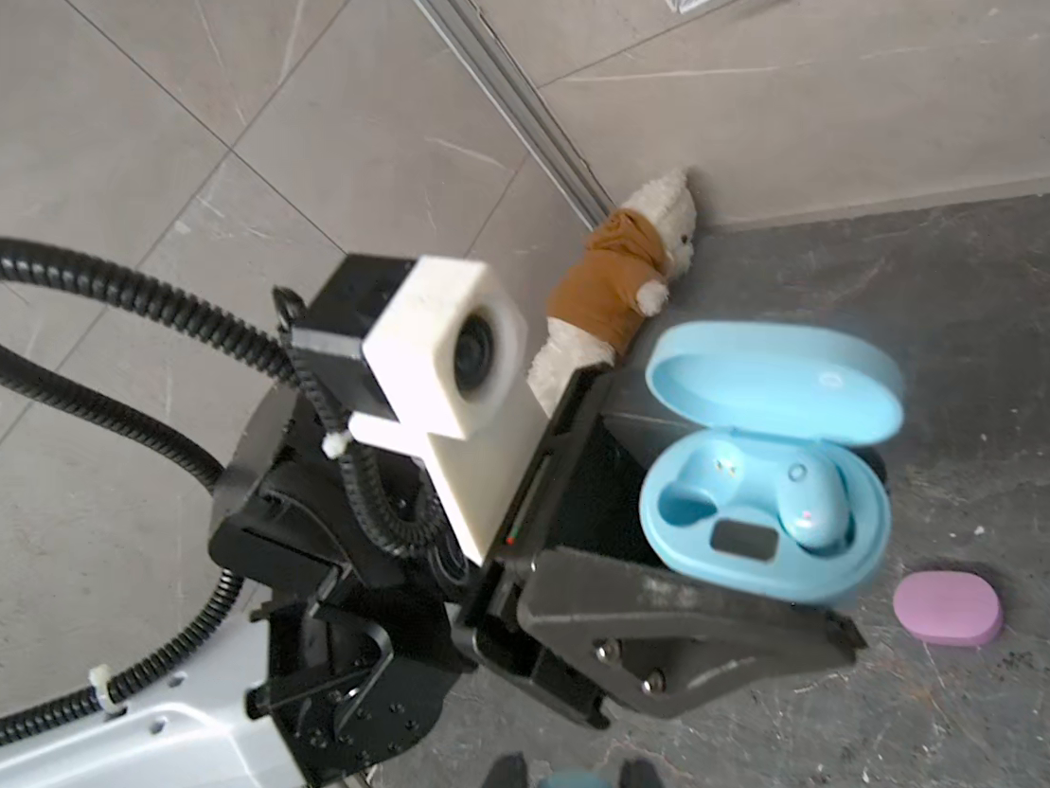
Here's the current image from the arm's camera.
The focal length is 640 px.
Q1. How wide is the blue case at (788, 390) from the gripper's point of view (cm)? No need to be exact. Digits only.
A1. 5

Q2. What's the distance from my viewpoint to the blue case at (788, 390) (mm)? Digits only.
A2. 146

